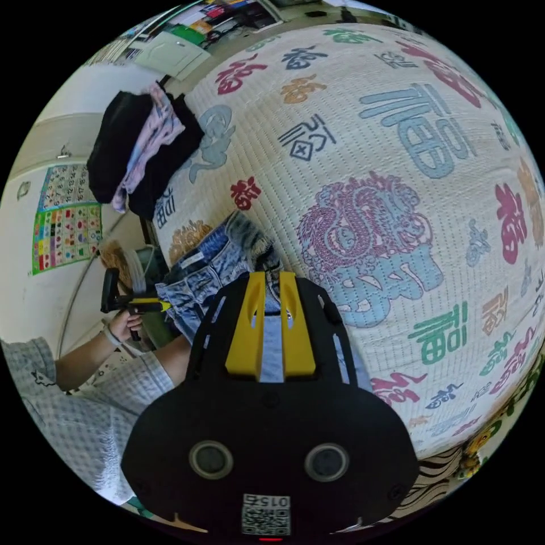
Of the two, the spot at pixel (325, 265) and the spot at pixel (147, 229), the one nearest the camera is the spot at pixel (325, 265).
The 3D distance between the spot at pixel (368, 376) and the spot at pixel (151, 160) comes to 50.4 cm.
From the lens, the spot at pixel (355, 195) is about 14.2 cm away.
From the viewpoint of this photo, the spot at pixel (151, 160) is 18.6 cm away.
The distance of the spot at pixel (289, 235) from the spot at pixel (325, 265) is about 5.4 cm.
